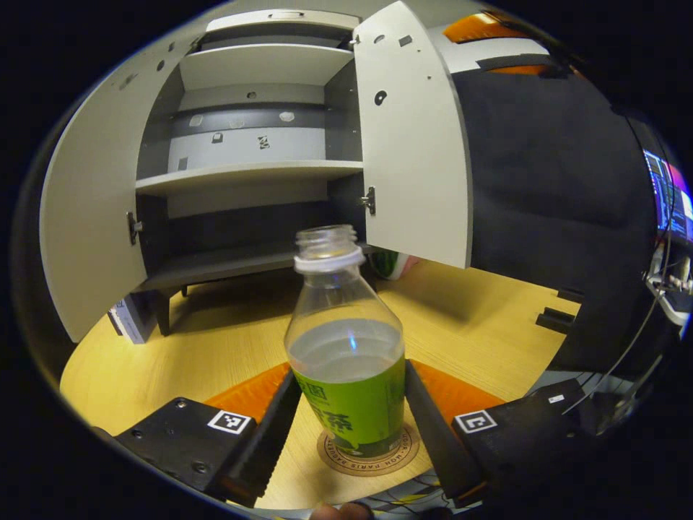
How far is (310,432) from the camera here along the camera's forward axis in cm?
17.5

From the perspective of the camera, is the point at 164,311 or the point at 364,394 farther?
the point at 164,311

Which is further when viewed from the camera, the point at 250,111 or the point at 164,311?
the point at 250,111

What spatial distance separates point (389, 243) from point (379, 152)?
19.9 centimetres

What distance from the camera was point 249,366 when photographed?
284 millimetres

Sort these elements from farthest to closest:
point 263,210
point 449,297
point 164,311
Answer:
point 263,210, point 449,297, point 164,311

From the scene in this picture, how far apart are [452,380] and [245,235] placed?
0.608 metres

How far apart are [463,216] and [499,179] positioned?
901 mm

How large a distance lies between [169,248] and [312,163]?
0.449 metres

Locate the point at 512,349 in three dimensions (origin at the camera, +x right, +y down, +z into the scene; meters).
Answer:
(0.254, 0.155, 0.260)

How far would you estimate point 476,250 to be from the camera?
2.684 ft

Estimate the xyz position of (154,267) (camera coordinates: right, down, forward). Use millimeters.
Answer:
(-389, 15, 348)

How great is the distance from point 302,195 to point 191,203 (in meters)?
0.320

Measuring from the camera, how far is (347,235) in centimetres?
10.7

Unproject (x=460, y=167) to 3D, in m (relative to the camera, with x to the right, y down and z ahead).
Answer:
(0.142, -0.133, 0.242)

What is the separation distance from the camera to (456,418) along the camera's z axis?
0.205 feet

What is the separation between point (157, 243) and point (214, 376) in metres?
0.352

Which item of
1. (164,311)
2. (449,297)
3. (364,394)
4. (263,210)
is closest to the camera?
(364,394)

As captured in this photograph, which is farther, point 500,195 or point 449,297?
point 500,195

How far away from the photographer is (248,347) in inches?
13.01

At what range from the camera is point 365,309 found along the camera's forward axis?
107mm

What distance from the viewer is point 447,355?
0.281m

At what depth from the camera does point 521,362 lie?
227 millimetres
